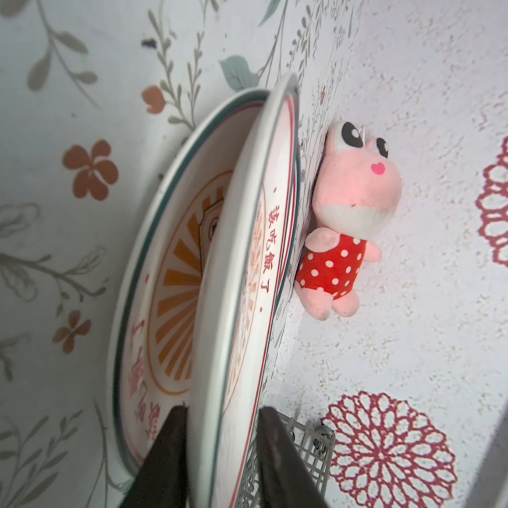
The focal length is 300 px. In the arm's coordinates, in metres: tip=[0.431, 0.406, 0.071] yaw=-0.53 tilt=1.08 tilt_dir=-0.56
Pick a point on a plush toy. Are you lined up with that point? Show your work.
Plush toy: pixel (349, 218)
Spot straight below the gripper: (116, 368)
Gap right in the picture ≈ 0.270 m
Gap up in the picture ≈ -0.026 m, ignoring height (the point only appears above the landing spot because of the viewpoint)
Picture right, in the arm's axes = (cos(yaw), sin(yaw)) = (cos(-0.53), sin(-0.53)) = (0.863, -0.506)
Picture up, in the arm's axes = (-sin(yaw), cos(yaw)) = (0.506, 0.863)
Move = gap right × picture right + gap up × picture up = 0.270 × (0.863, -0.506) + (-0.026) × (0.506, 0.863) = (0.220, -0.159) m
New position = tip + move = (0.431, 0.406) + (0.220, -0.159) = (0.651, 0.247) m
Distance to move = √(0.220² + (-0.159)²) = 0.271 m
Lined up (within 0.02 m)? 0.271 ≥ 0.02, so no
